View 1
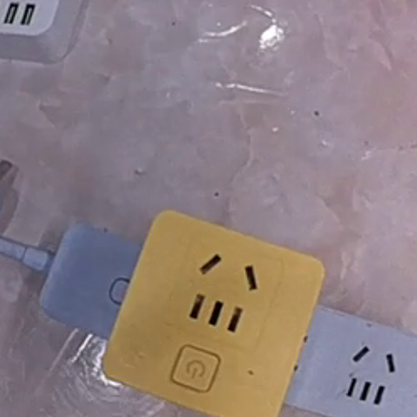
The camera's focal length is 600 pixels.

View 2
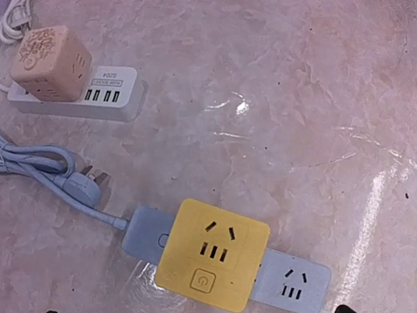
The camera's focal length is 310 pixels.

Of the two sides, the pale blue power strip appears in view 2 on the right.
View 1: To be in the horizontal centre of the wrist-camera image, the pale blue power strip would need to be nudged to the left.
